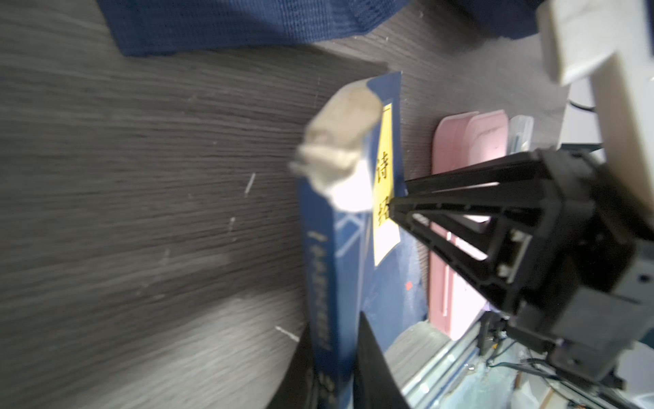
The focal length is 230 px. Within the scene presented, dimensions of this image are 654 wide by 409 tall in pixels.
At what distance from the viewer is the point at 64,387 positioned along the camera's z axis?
0.072 m

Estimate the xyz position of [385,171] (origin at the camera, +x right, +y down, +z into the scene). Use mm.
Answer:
(32, -15, 136)

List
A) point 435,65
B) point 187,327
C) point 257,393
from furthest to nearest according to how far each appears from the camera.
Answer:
point 435,65 → point 257,393 → point 187,327

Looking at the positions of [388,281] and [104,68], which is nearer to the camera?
[104,68]

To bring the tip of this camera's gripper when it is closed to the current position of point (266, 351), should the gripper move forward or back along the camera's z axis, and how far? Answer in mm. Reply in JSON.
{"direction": "forward", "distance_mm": 23}

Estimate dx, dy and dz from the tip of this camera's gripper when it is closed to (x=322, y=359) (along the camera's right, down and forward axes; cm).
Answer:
(-0.3, -1.0, -3.4)

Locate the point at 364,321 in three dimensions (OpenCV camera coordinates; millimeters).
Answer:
(12, 42, 83)

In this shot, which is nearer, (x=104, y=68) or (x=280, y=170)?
(x=104, y=68)

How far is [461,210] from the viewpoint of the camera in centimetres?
11.9

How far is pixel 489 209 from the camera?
0.369 ft

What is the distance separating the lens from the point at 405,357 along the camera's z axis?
0.719 ft

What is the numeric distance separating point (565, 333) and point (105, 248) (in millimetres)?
170

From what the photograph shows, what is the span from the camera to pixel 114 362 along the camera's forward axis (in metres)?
0.079

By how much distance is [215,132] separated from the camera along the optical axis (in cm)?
8.7

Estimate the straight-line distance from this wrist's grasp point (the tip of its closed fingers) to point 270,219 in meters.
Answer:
0.052

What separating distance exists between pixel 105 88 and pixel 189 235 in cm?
4.9

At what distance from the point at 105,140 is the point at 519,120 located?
0.376m

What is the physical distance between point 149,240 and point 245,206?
0.034 meters

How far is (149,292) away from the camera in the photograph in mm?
82

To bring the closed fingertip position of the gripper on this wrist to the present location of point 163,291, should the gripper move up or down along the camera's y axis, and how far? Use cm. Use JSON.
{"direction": "up", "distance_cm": 1.8}

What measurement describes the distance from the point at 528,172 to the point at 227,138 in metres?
0.143

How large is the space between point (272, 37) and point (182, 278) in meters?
0.093

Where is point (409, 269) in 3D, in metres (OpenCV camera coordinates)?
(0.065, 0.056, 0.191)

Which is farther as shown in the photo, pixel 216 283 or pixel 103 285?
pixel 216 283

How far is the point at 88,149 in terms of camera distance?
0.067 meters

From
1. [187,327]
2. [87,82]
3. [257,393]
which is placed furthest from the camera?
[257,393]

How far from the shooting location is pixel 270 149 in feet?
0.332
